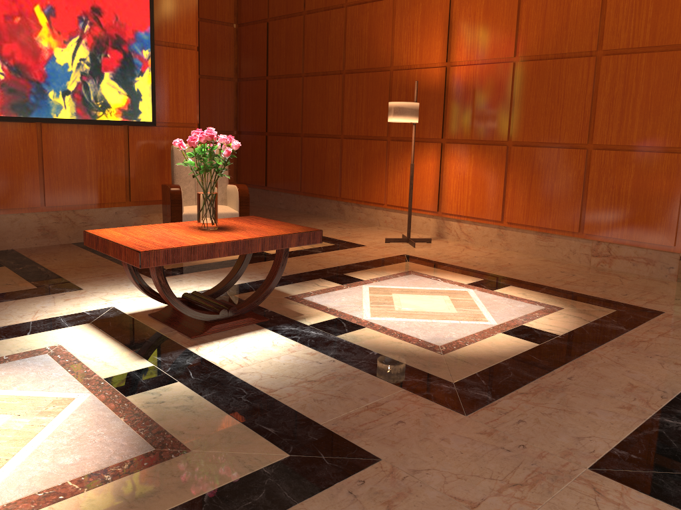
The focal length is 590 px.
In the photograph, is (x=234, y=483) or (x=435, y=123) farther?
(x=435, y=123)

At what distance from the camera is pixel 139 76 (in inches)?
226

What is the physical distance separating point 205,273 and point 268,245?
1.46 m

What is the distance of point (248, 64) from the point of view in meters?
8.83

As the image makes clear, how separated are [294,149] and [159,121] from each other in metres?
2.52

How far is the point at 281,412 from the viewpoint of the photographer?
94.0 inches

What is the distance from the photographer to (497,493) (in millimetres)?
1886

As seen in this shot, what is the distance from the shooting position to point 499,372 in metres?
2.86

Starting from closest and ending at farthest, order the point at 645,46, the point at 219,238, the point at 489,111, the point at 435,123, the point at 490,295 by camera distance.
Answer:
the point at 219,238 < the point at 490,295 < the point at 645,46 < the point at 489,111 < the point at 435,123

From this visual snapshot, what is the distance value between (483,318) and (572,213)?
7.22ft

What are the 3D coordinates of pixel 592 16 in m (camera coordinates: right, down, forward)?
(2.18, -1.86, 5.10)

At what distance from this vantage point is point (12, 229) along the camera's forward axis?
17.2 feet

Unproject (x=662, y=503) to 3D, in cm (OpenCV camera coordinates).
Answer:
(102, 86, 186)

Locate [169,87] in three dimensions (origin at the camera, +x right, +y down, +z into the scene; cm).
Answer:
(-175, -148, 603)

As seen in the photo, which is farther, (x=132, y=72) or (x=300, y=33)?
(x=300, y=33)

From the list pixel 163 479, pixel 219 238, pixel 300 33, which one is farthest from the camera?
pixel 300 33

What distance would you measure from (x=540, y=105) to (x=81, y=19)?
4271 millimetres

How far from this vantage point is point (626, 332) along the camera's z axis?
3523 mm

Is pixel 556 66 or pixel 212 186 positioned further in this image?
pixel 556 66

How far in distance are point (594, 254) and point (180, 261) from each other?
12.8 ft

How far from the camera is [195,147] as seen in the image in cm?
327

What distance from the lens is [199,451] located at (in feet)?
6.82

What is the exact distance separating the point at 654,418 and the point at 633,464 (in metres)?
0.44
